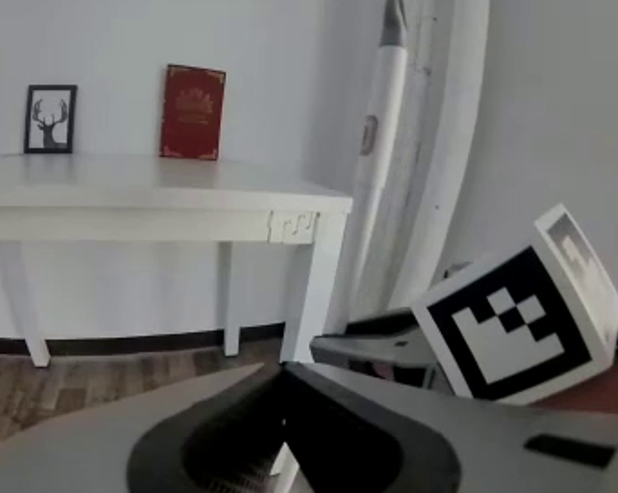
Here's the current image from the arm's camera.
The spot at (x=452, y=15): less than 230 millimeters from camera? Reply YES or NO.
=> NO
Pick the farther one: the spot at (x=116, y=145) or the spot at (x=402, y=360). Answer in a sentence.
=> The spot at (x=116, y=145) is deeper.
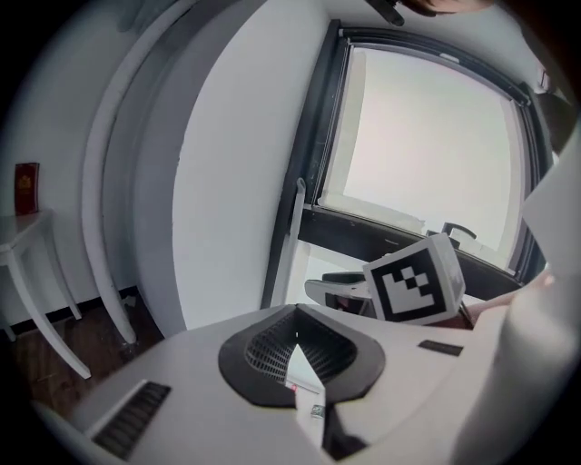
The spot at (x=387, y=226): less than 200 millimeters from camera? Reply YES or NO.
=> NO
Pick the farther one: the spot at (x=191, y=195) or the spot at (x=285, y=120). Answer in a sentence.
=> The spot at (x=285, y=120) is deeper.
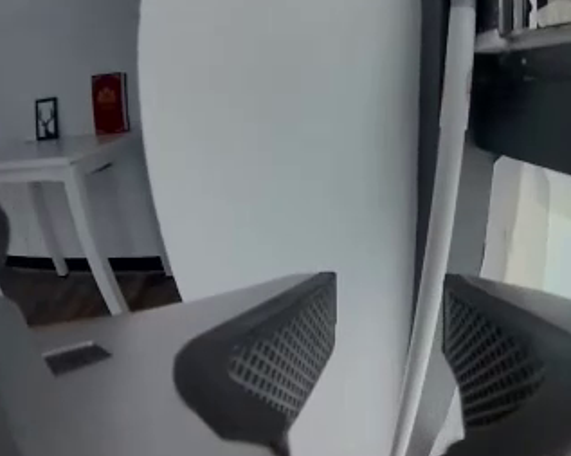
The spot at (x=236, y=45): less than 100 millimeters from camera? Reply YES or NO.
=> NO
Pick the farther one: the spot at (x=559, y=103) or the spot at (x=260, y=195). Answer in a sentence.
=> The spot at (x=260, y=195) is deeper.
